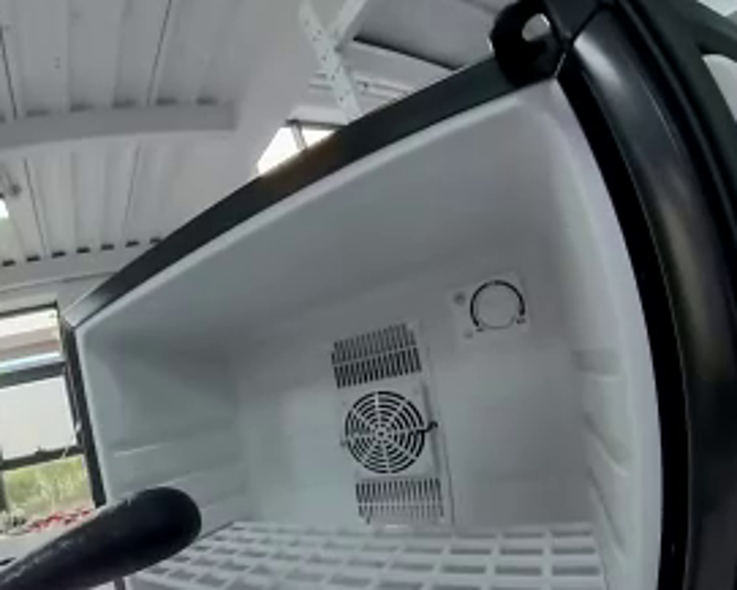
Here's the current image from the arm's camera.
which farther pixel column 169, row 585 vs pixel column 232, row 169 = Pixel column 232, row 169
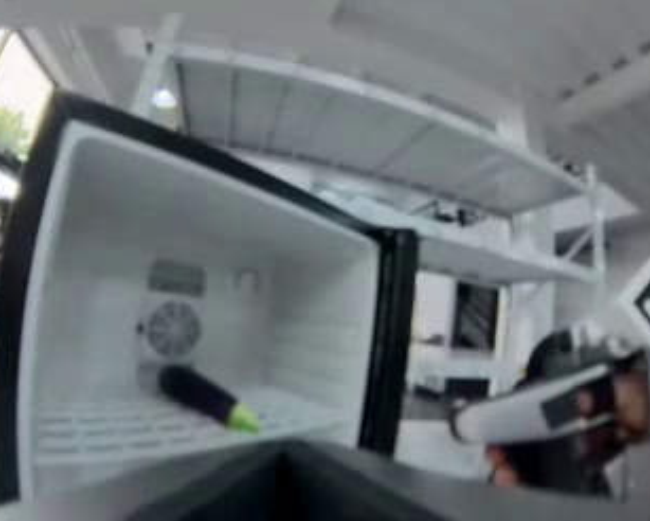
which farther pixel column 1, row 401 vs pixel column 475, row 386 = Pixel column 475, row 386
